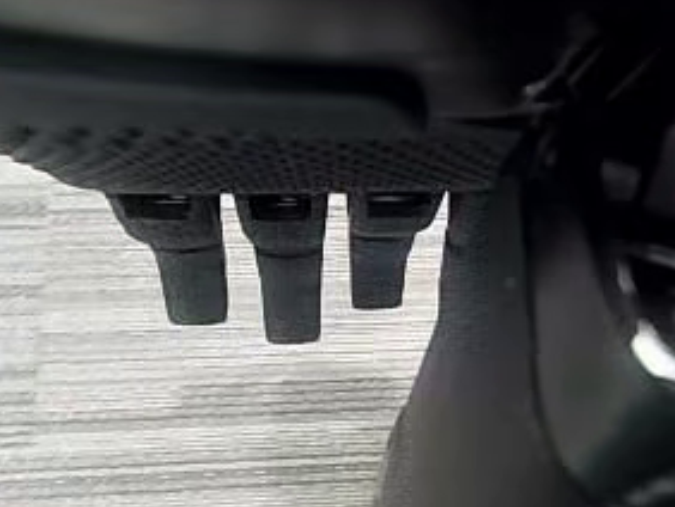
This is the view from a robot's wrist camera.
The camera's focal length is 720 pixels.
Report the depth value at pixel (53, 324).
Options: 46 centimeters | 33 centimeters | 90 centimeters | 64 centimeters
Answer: 64 centimeters
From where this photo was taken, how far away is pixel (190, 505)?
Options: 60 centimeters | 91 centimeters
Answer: 60 centimeters
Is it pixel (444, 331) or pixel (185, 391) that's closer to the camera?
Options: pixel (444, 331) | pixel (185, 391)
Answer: pixel (444, 331)
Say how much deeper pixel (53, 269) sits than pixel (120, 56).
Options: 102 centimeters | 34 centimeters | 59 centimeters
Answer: 59 centimeters
